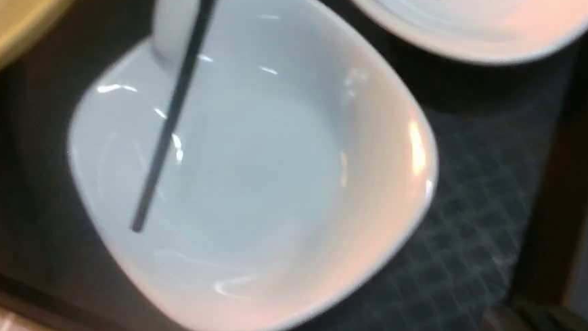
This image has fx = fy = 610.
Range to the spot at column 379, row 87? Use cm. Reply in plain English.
From the viewpoint of this photo, the spot at column 379, row 87 is 24.9 centimetres away.
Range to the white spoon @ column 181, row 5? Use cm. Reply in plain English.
The range from the camera to the white spoon @ column 181, row 5 is 25.2 centimetres.
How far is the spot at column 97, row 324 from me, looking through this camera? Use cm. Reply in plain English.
The photo places the spot at column 97, row 324 at a depth of 24.6 centimetres.
